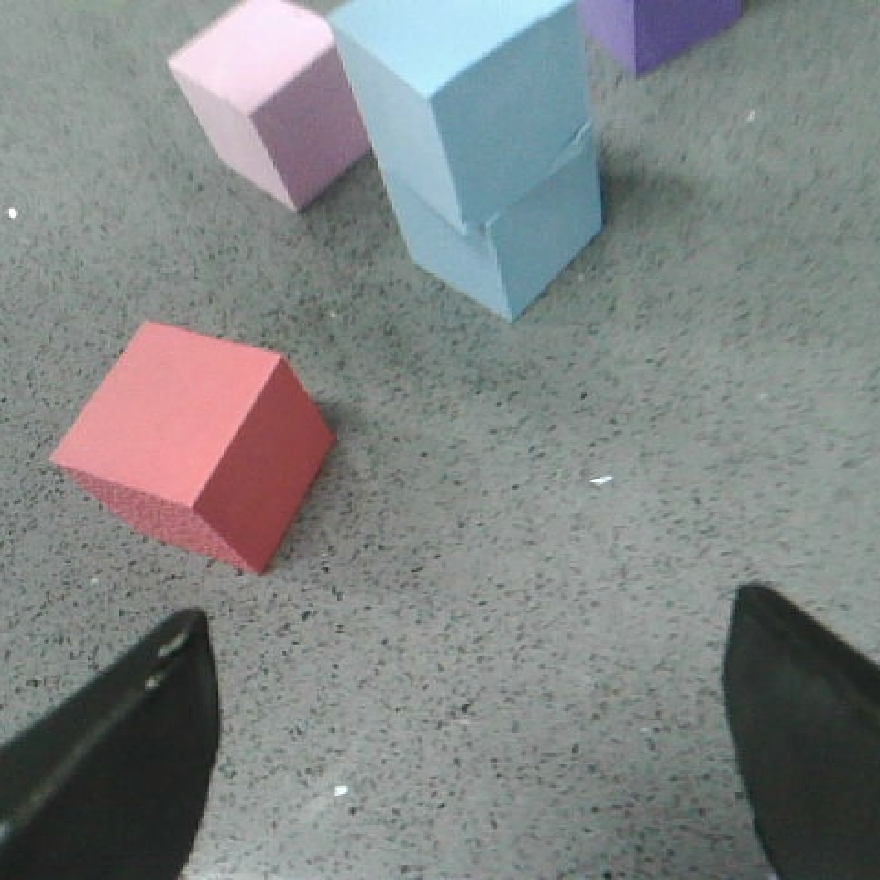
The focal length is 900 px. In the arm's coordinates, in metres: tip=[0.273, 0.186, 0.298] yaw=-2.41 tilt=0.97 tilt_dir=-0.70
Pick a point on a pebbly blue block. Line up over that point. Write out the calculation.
Pebbly blue block: pixel (470, 87)
Where the gripper would land: (617, 875)
Offset right in the picture ≈ -0.012 m
Offset up in the picture ≈ 0.205 m
Picture right, in the arm's axes = (cos(yaw), sin(yaw)) = (cos(-2.41), sin(-2.41)) = (-0.744, -0.668)
Picture up, in the arm's axes = (-sin(yaw), cos(yaw)) = (0.668, -0.744)
Move = offset right × picture right + offset up × picture up = -0.012 × (-0.744, -0.668) + 0.205 × (0.668, -0.744) = (0.146, -0.145) m
Goal = tip + move = (0.273, 0.186) + (0.146, -0.145) = (0.419, 0.041) m
Distance to move = √(0.146² + (-0.145)²) = 0.206 m
Already lined up (within 0.02 m)? 0.206 ≥ 0.02, so no
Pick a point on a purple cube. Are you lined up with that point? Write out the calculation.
Purple cube: pixel (644, 35)
Where the gripper would land: (617, 875)
Offset right in the picture ≈ 0.052 m
Offset up in the picture ≈ 0.342 m
Picture right, in the arm's axes = (cos(yaw), sin(yaw)) = (cos(-2.41), sin(-2.41)) = (-0.744, -0.668)
Picture up, in the arm's axes = (-sin(yaw), cos(yaw)) = (0.668, -0.744)
Move = offset right × picture right + offset up × picture up = 0.052 × (-0.744, -0.668) + 0.342 × (0.668, -0.744) = (0.190, -0.289) m
Goal = tip + move = (0.273, 0.186) + (0.190, -0.289) = (0.463, -0.103) m
Distance to move = √(0.190² + (-0.289)²) = 0.346 m
Lined up (within 0.02 m)? 0.346 ≥ 0.02, so no
